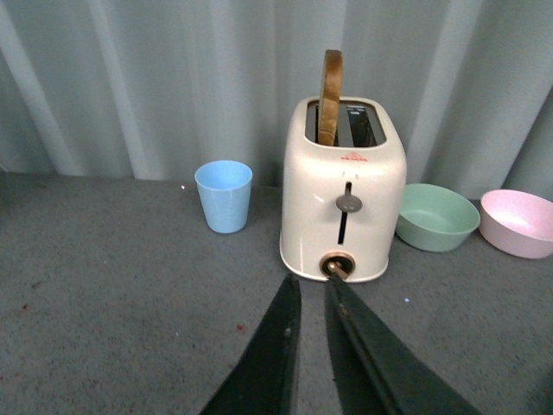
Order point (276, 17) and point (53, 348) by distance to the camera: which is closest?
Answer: That would be point (53, 348).
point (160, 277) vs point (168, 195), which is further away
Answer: I'd go with point (168, 195).
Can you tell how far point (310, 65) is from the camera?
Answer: I'd say 50 centimeters.
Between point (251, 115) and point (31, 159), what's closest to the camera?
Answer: Point (251, 115) is closest.
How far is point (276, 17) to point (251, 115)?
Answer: 14 centimeters or so.
